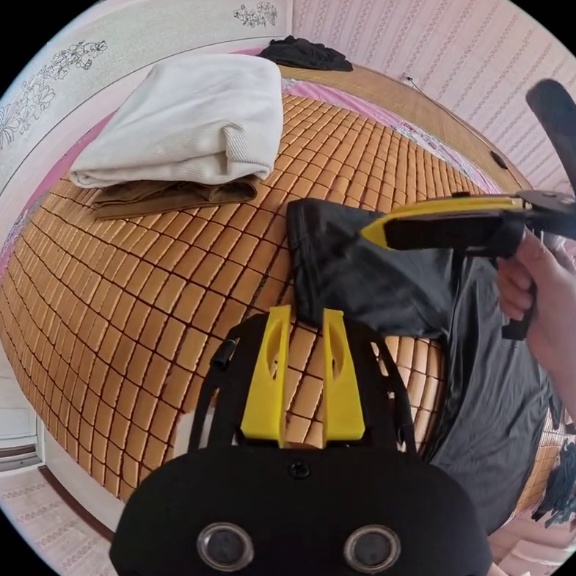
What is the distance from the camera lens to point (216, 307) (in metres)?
0.21

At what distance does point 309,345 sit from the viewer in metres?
0.21

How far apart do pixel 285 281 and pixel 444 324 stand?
0.23 meters

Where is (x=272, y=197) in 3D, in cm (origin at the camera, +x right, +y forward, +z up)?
(-2.3, 27.4, 12.6)

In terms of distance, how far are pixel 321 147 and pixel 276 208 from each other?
0.18 meters

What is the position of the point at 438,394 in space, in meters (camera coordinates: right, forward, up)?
(0.198, 0.202, -0.138)

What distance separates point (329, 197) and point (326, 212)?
34 mm

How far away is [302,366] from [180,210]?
253 millimetres

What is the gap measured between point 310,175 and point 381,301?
0.721ft

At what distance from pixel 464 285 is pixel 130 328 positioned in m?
0.48

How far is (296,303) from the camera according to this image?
222 millimetres

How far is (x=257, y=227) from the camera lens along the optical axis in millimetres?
254

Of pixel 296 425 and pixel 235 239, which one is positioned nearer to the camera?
pixel 296 425

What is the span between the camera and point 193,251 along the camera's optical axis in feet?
0.77

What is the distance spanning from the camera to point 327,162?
31.7 cm

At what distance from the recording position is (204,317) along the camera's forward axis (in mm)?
209

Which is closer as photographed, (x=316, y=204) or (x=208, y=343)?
(x=208, y=343)

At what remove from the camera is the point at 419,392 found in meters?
0.20

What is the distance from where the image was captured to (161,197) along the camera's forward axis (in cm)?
24.6

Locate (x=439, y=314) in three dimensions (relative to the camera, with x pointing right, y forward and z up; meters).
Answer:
(0.214, 0.241, -0.034)
